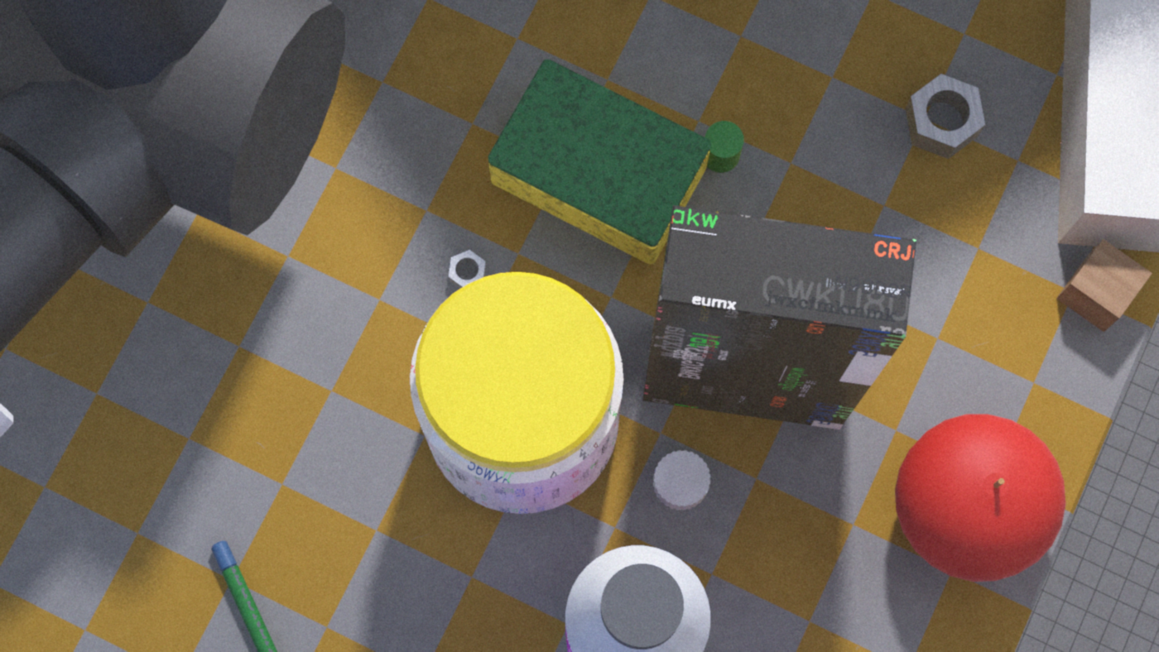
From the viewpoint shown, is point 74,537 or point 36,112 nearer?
point 36,112

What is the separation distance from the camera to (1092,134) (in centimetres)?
85.8

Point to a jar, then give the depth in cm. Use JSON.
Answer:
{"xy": [518, 391], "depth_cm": 76.5}

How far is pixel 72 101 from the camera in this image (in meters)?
0.742

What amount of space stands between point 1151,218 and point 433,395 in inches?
13.12

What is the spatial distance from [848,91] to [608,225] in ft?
0.464

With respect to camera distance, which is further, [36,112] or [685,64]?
[685,64]

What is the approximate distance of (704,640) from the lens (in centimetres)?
73.1

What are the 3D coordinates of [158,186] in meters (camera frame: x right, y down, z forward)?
(-0.168, -0.056, 0.761)

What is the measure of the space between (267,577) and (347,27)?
26.7 centimetres

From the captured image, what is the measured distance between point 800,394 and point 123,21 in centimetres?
31.8

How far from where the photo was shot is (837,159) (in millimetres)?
906

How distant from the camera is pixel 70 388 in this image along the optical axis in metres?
0.879

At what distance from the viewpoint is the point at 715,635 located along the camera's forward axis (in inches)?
33.54

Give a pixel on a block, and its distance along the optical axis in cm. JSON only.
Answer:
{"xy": [1103, 285], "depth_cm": 86.3}

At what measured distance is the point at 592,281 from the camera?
891 millimetres

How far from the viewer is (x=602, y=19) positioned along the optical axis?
3.028 feet

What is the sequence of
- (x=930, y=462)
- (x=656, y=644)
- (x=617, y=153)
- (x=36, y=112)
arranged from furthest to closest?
1. (x=617, y=153)
2. (x=930, y=462)
3. (x=36, y=112)
4. (x=656, y=644)

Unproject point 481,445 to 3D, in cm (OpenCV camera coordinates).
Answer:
(-3.9, 4.8, 76.0)
